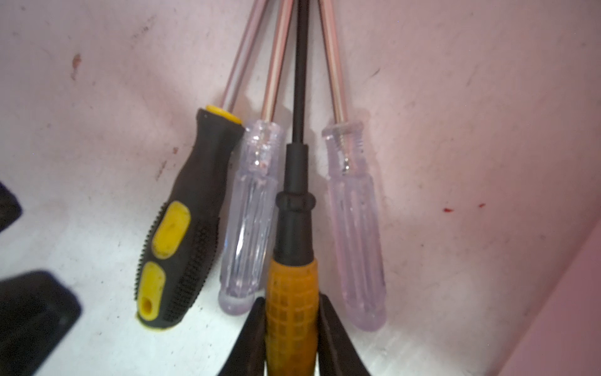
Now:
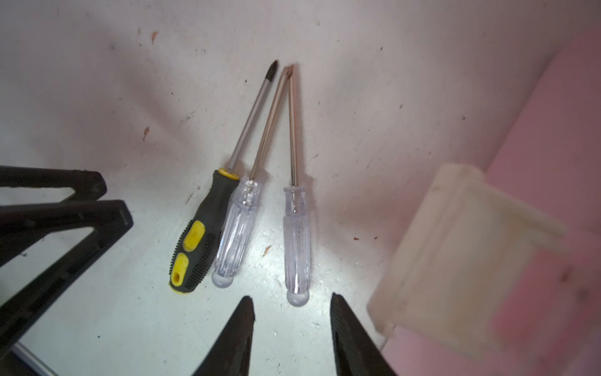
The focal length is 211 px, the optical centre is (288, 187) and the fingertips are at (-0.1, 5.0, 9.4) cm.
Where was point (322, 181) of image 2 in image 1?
[388, 117]
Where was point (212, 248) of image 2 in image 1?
[206, 248]
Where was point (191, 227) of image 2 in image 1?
[164, 214]
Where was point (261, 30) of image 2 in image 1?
out of view
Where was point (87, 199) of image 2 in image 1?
out of view
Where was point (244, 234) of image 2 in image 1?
[263, 220]
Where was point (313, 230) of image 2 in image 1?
[375, 202]
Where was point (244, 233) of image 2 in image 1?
[263, 218]
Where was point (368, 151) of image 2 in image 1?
[470, 53]
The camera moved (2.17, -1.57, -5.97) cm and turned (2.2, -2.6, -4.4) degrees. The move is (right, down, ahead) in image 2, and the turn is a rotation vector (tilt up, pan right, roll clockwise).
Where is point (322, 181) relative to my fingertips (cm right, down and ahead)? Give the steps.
In image 1: (388, 117)
Lens distortion: small
Corrected for the turn = (388, 117) rotated by (-2.2, 2.6, 4.4) degrees = (404, 133)
Disparity in x = 404 - 322 = 82 px
Pixels from centre = 404 - 288 = 116 px
Depth = (focal length * move right - pixels from centre * move ahead) / disparity = (211 * 2.17 - 116 * (-5.97)) / 82 = (457.87 - (-692.52)) / 82 = 1150.39 / 82 = 14.0 cm
Right of the camera = (x - centre x) * depth / focal length = (322 - 288) * 14.0 / 211 = 2.3 cm
Down from the camera = (y - centre y) * depth / focal length = (181 - 187) * 14.0 / 211 = -0.4 cm
Offset = (right, down, depth) - fingertips = (2.3, -0.4, 14.0) - (-0.1, 5.0, 9.4) = (2.4, -5.4, 4.6) cm
Is that point where the fingertips would close? no
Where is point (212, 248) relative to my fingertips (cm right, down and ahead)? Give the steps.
In image 1: (206, 248)
Lens distortion: small
Corrected for the turn = (206, 248) rotated by (-2.2, 2.6, 4.4) degrees = (211, 250)
Disparity in y = 250 - 248 = 2 px, too small to triangulate
Depth ≈ 14.1 cm
Right of the camera ≈ -5.1 cm
Down from the camera ≈ 3.8 cm
Offset = (right, down, depth) - fingertips = (-5.1, 3.8, 14.1) - (-0.1, 5.0, 9.4) = (-5.0, -1.2, 4.7) cm
Is that point where the fingertips would close? no
